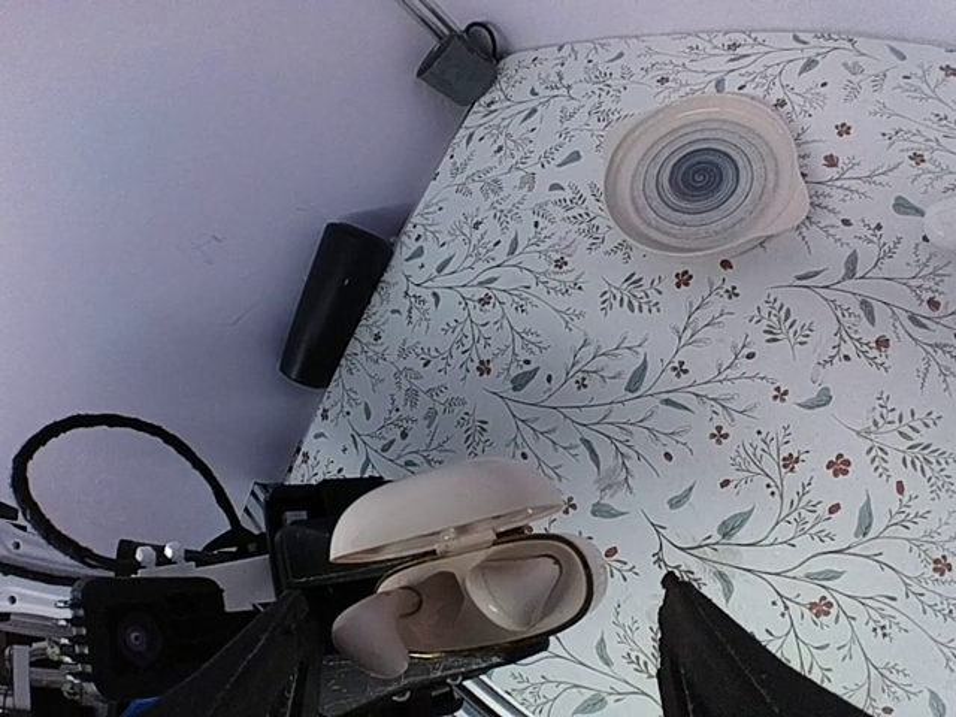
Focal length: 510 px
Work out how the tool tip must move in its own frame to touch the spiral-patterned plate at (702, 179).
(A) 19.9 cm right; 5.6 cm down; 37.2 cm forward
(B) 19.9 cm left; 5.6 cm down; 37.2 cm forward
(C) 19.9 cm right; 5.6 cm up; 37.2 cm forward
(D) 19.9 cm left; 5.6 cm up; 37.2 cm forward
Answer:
C
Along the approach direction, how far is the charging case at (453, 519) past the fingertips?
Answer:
0.8 cm.
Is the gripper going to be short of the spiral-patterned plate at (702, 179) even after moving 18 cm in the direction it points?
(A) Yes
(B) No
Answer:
A
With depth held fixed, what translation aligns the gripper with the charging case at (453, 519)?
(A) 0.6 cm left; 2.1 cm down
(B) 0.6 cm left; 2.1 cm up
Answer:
B
